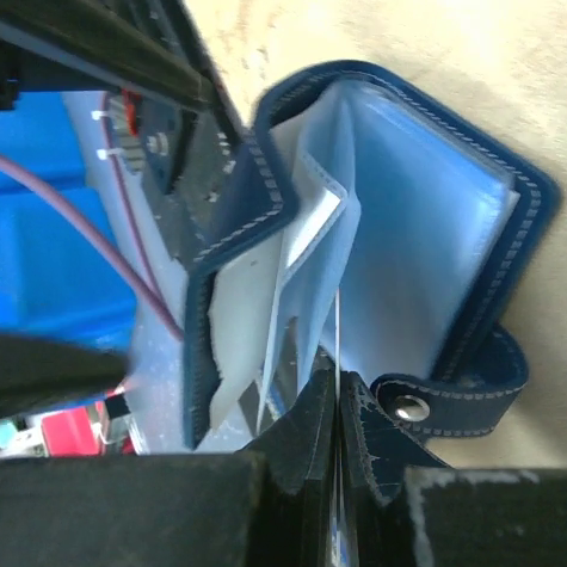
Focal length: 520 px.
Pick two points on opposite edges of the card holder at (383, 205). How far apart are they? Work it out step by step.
Actual span ≈ 7.4 cm
Edges: (207, 241), (507, 295)
Apparent span = √((507 − 207)² + (295 − 241)²) = 305 px
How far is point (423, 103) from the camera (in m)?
0.138
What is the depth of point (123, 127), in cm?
36.4
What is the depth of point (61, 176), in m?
0.482
